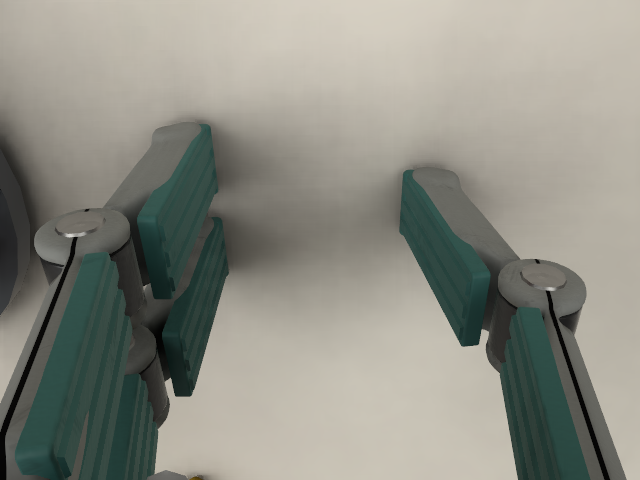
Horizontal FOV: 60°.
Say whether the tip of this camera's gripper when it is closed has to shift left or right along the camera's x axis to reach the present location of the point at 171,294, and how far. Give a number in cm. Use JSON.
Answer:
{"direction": "left", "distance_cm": 2.7}

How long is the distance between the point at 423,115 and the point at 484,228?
0.035 m

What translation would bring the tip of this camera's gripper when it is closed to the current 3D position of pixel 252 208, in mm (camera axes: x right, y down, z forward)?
(-17, -7, 16)

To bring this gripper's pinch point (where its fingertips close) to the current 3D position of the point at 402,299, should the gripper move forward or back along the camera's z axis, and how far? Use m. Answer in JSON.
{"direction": "forward", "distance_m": 0.032}

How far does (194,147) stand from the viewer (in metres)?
0.123

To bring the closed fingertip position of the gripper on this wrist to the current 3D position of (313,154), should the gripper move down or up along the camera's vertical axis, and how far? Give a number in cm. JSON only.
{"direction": "up", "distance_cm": 2.0}

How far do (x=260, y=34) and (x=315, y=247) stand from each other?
0.191 ft

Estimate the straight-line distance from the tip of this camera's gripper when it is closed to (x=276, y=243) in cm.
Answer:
2.5

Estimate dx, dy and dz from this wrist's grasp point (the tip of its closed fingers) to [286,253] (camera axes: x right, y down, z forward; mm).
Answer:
(-9, 5, 24)

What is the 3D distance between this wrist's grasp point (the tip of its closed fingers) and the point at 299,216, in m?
0.019

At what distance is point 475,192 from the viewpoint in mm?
146

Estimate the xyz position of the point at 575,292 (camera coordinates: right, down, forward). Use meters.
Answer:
(0.044, 0.009, 0.095)

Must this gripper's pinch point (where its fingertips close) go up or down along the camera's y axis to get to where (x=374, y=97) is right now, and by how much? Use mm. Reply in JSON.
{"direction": "up", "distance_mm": 33}

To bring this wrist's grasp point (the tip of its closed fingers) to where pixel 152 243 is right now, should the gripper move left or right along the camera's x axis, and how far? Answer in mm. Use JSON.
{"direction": "left", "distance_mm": 29}

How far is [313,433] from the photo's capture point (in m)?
0.195

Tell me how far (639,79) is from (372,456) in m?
0.147

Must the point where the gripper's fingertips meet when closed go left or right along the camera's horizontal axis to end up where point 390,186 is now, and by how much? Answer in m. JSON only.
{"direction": "right", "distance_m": 0.019}

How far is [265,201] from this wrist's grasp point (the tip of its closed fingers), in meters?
0.022

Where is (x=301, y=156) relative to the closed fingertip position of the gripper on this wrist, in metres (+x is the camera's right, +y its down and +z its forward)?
(-0.004, -0.020, 0.008)

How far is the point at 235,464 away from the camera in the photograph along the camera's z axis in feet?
0.671
